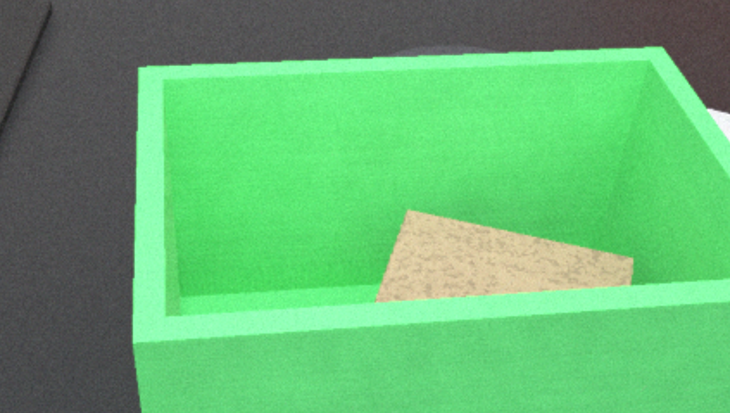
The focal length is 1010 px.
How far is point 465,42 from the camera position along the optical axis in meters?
0.911

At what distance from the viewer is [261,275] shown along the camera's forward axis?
2.112ft

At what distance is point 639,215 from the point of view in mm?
605

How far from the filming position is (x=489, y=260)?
57.4cm

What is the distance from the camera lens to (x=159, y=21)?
908 mm

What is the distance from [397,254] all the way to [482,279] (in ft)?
0.162

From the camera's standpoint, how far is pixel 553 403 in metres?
0.464

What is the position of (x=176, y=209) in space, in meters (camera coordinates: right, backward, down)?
(-0.112, -0.597, 0.002)

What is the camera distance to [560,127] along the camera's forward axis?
60.2 centimetres

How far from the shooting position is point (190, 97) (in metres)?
0.547

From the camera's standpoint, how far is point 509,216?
25.36 inches

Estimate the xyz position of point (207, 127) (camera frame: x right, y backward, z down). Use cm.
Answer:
(-8.8, -56.2, -4.5)

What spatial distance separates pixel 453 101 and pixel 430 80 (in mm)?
21

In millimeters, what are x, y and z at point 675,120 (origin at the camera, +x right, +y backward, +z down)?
(168, -553, -47)
